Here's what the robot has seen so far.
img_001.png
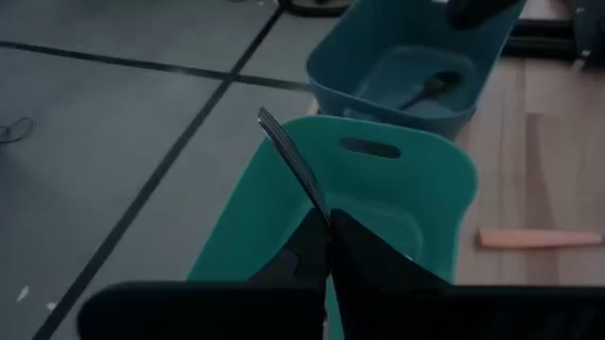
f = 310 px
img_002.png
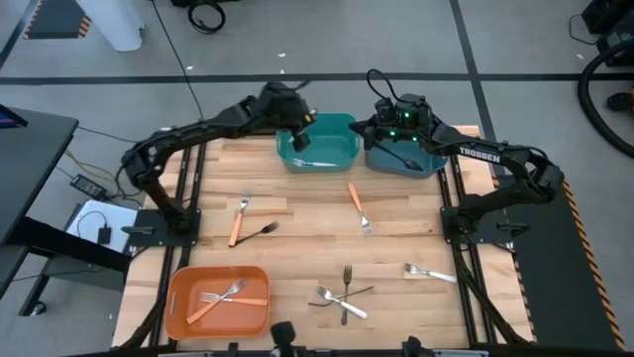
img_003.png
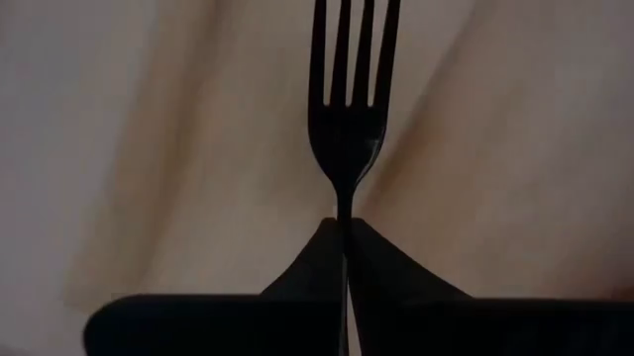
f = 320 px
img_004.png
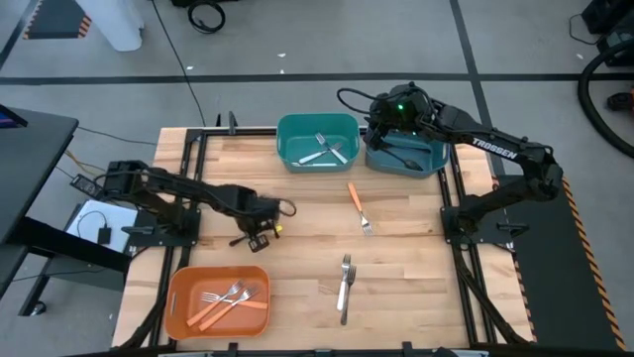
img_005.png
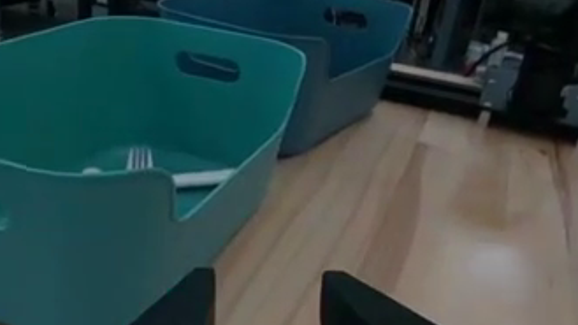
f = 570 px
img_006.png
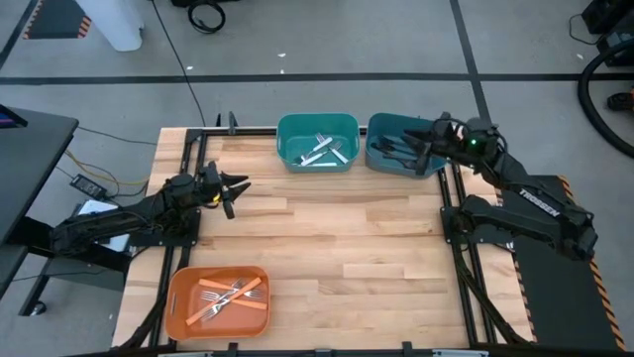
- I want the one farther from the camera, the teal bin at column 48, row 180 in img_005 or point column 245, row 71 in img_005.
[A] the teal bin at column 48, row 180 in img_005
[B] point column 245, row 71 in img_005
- B
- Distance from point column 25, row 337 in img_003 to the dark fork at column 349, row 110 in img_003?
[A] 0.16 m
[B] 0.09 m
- A
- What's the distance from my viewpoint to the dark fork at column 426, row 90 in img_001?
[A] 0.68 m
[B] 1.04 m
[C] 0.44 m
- C
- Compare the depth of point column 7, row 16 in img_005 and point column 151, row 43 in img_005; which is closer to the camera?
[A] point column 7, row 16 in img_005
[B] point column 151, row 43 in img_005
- B
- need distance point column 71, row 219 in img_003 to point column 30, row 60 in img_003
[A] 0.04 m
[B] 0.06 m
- B
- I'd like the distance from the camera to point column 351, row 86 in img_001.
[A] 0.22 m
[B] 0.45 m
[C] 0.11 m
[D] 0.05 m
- B
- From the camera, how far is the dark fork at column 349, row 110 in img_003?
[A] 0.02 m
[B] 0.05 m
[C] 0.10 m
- C
